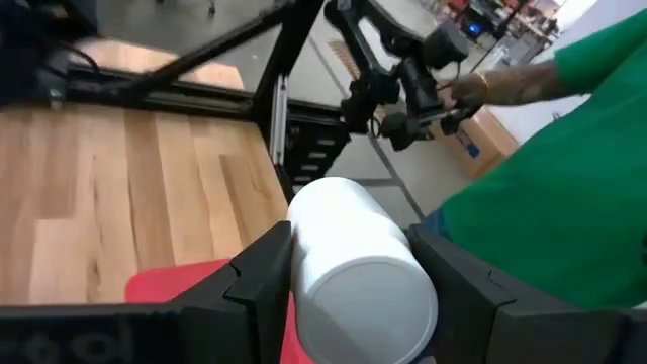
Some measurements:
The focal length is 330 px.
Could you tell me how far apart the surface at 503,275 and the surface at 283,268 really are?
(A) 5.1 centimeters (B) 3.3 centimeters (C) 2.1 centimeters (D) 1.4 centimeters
A
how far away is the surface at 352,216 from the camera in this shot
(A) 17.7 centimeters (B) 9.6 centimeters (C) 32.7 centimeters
B
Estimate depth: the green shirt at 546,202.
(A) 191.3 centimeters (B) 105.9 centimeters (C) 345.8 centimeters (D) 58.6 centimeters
D
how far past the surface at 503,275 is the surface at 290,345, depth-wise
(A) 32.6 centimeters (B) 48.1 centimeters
A
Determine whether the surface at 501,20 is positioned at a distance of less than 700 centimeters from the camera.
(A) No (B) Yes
B
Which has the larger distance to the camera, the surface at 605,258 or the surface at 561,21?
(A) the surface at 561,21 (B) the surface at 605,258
A
